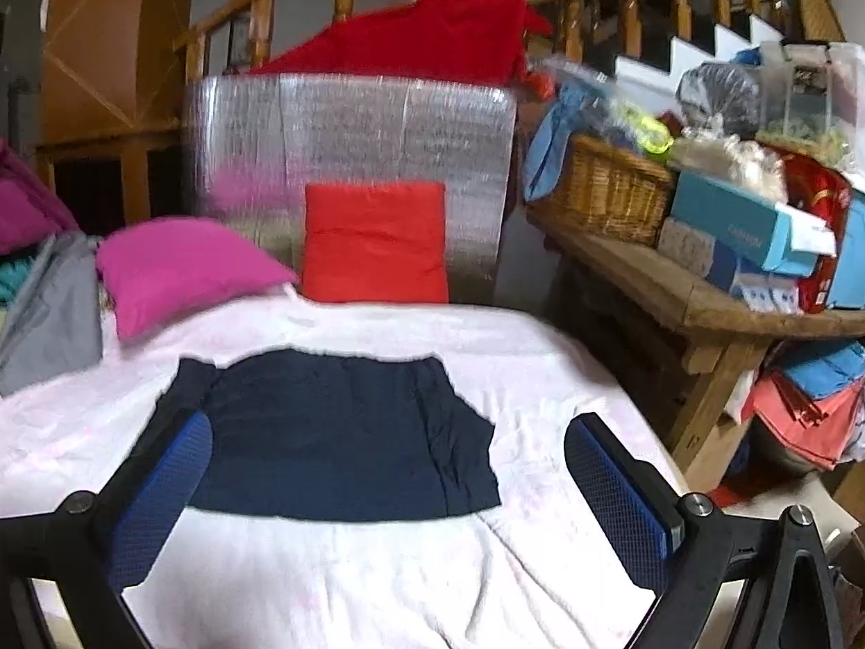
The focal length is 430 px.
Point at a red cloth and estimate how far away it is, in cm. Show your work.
Pixel: (375, 243)
Endpoints: (305, 242), (444, 242)
Span in pixels = 444 − 305 = 139 px
True span ≈ 38.0 cm
Distance from the camera = focal length × true span ÷ span in pixels = 430 × 38.0 ÷ 139 = 117.6 cm
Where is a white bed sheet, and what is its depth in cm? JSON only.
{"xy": [517, 585], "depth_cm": 36.9}
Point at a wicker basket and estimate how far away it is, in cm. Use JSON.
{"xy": [614, 193], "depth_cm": 80.7}
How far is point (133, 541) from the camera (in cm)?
6.5
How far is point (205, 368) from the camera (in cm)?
63.3
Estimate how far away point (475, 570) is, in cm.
39.1
